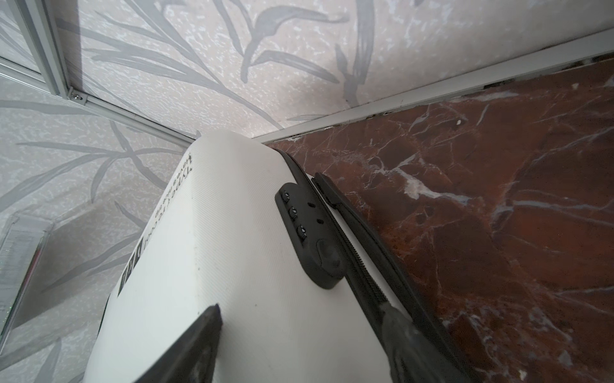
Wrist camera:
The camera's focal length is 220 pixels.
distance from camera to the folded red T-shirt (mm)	not in view
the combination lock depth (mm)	144
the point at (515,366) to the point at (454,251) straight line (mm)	87
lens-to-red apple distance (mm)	not found
